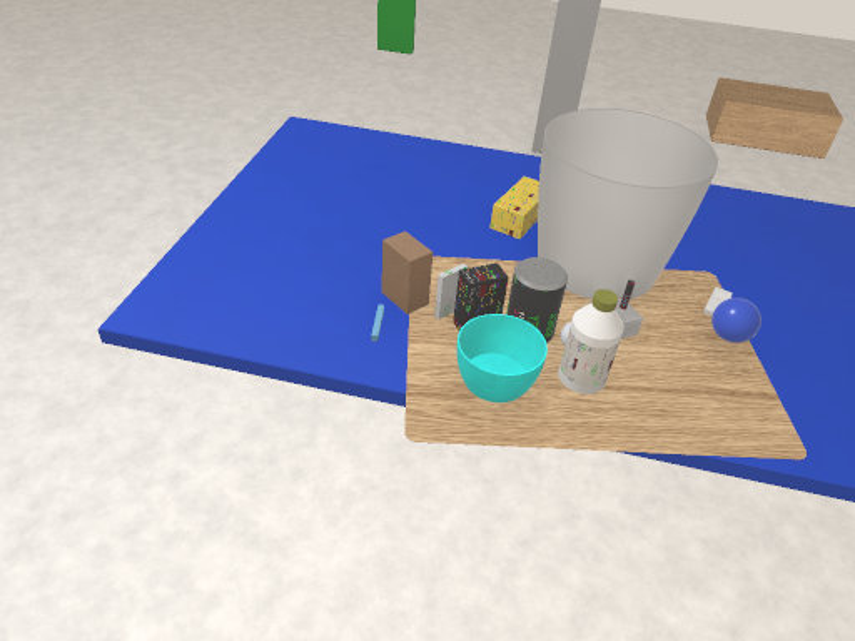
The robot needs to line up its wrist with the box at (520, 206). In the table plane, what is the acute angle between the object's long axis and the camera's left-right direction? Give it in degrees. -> around 59 degrees
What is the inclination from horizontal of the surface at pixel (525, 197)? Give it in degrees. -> around 1 degree
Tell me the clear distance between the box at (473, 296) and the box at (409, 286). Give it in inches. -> around 2 inches
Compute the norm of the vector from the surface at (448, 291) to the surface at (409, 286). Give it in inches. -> around 2 inches
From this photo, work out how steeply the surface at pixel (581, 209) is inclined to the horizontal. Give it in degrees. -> around 84 degrees
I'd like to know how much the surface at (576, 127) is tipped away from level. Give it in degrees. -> around 86 degrees
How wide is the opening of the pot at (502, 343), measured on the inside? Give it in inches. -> around 4 inches
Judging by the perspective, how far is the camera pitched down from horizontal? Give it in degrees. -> around 41 degrees
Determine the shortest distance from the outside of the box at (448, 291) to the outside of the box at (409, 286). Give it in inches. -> around 1 inch
